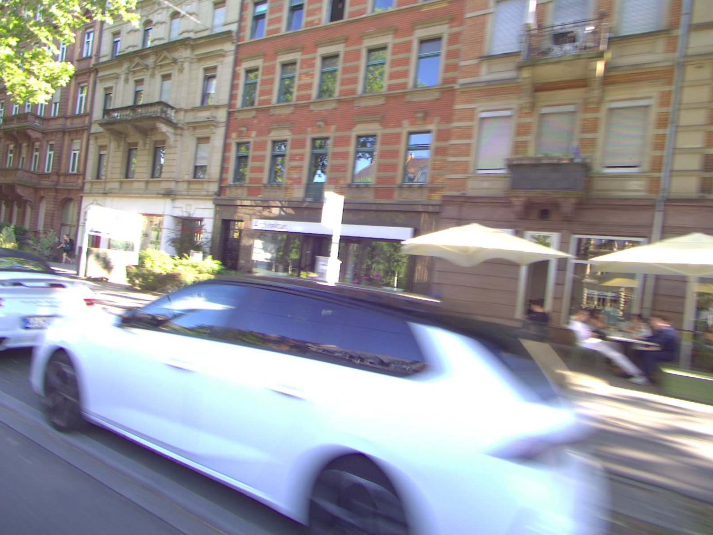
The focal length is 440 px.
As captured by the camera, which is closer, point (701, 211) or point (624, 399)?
point (624, 399)

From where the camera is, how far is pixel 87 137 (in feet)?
90.2

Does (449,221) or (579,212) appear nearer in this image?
(579,212)

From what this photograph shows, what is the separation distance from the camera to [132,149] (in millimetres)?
25366

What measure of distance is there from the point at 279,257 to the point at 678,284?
16.4 meters

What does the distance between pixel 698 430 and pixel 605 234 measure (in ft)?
29.2

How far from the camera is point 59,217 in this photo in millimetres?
28815

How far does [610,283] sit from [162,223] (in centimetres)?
2138

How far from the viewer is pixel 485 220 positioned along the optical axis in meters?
15.4

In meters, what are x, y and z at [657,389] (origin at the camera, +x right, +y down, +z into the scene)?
(5.43, 2.13, 8.20)

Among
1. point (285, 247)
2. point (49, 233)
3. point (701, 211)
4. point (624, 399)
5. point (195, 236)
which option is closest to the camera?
point (624, 399)

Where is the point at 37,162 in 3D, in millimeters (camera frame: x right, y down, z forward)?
(-22455, -7106, 30048)

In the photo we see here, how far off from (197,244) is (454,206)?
12.3 m

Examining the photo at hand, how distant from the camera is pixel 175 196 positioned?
74.8 ft

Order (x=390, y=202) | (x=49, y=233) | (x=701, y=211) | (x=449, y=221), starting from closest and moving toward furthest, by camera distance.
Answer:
(x=701, y=211) < (x=449, y=221) < (x=390, y=202) < (x=49, y=233)

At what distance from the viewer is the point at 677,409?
676 centimetres

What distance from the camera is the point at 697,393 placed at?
24.5 ft

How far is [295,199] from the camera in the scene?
63.6 feet

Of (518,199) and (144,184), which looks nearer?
(518,199)

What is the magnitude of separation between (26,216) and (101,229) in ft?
64.4

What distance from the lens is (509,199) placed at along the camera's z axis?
14364 millimetres

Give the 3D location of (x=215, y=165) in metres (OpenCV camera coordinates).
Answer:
(-7.07, -4.90, 21.85)

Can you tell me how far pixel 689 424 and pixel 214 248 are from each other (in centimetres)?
1942
